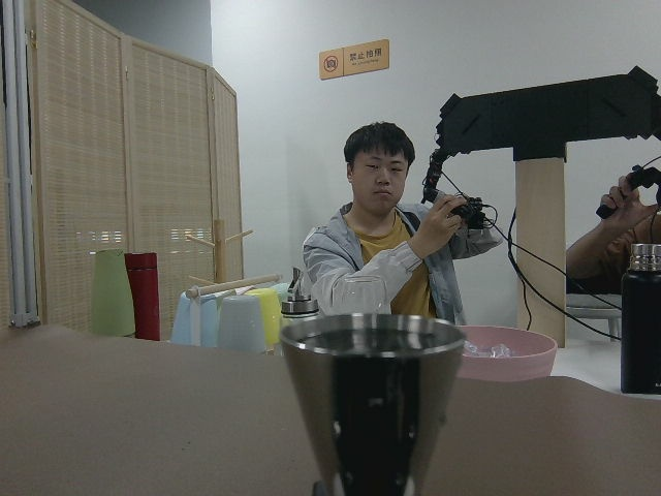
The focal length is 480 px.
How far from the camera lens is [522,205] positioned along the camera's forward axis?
1023mm

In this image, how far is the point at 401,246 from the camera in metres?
1.228

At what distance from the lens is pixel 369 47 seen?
2512 mm

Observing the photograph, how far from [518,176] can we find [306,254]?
0.626 meters

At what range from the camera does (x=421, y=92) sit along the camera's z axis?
242.0cm

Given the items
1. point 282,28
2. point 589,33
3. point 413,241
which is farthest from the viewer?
point 282,28

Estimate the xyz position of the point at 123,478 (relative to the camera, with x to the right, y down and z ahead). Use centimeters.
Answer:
(-13.6, 14.9, 31.3)

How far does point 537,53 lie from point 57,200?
2063mm

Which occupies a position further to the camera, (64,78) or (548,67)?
(548,67)

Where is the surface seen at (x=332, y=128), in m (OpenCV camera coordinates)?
(0.006, -0.668, 2.628)

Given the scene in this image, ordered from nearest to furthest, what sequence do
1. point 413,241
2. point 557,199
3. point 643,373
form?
point 643,373
point 557,199
point 413,241

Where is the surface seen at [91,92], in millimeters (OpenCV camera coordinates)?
(-742, -490, 1484)

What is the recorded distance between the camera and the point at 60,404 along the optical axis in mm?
453

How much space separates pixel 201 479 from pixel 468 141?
0.943 metres

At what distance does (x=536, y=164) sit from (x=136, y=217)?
1294mm

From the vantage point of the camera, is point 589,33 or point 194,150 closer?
point 194,150

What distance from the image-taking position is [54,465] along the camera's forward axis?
1.094 ft

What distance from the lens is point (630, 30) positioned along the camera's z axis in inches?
80.62

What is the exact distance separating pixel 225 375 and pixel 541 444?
32.7 cm

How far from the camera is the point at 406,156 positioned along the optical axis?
1.371 m

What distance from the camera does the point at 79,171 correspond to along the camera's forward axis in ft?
4.702

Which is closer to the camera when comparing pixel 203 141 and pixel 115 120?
pixel 115 120

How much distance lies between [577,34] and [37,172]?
2.196 meters
